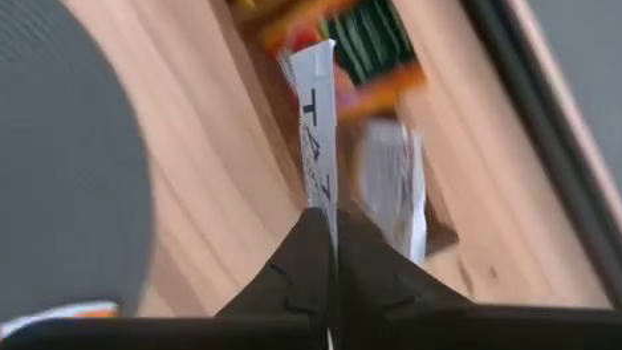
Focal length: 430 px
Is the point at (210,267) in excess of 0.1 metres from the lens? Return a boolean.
true
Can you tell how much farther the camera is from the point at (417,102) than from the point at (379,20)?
0.082 metres
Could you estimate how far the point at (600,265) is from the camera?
0.318 metres
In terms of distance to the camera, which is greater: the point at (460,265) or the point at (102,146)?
the point at (460,265)
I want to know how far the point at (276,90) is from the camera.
0.272 metres
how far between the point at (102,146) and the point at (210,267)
0.104 metres
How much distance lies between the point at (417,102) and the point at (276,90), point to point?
0.093 metres
